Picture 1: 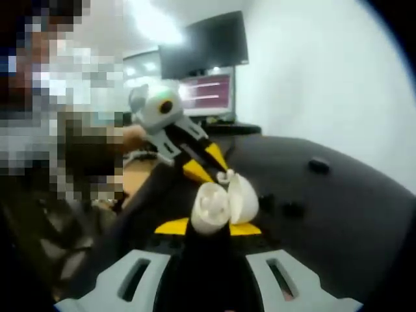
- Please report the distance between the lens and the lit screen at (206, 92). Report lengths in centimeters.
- about 74.0cm
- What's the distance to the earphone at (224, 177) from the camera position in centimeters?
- about 20.7cm
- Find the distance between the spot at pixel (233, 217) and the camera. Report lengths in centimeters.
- about 9.7cm
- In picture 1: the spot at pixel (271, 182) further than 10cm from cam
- yes
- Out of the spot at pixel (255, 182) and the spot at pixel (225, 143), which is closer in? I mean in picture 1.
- the spot at pixel (255, 182)
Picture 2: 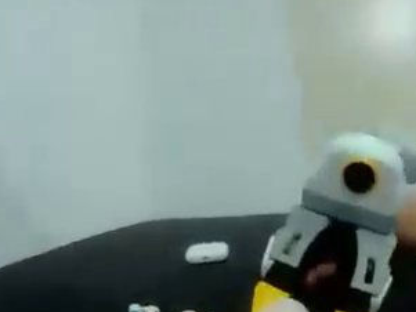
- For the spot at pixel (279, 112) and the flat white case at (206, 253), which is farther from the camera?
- the spot at pixel (279, 112)
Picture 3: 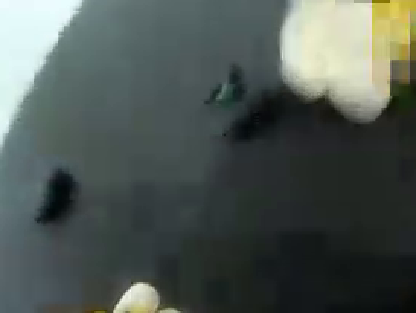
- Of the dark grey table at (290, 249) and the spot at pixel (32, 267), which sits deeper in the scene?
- the spot at pixel (32, 267)
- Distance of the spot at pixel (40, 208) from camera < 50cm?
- yes
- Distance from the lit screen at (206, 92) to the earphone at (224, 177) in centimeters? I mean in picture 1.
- about 67.0cm
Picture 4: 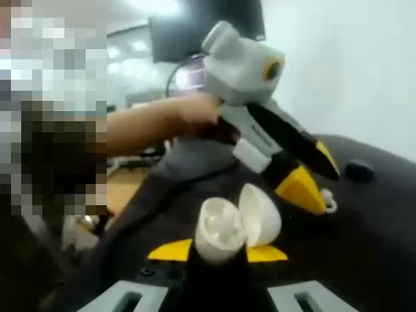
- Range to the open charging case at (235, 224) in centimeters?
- about 9.9cm
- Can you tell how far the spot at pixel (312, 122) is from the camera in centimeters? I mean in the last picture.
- about 93.5cm
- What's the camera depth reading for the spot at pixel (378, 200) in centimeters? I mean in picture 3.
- about 12.8cm
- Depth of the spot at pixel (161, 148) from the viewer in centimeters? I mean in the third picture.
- about 22.7cm
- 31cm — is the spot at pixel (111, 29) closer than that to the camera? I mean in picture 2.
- no
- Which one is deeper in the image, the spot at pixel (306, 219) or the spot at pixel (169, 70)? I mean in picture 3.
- the spot at pixel (169, 70)
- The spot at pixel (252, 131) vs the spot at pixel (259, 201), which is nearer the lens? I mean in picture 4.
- the spot at pixel (259, 201)
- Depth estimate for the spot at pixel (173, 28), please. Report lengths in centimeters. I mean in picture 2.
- about 81.1cm
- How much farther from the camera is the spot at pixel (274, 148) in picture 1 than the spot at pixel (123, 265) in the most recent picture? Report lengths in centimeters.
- 32.2cm
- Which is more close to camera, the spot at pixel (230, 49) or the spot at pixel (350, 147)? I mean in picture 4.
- the spot at pixel (230, 49)
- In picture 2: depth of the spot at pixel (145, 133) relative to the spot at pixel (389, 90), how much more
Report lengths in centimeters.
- about 29.6cm
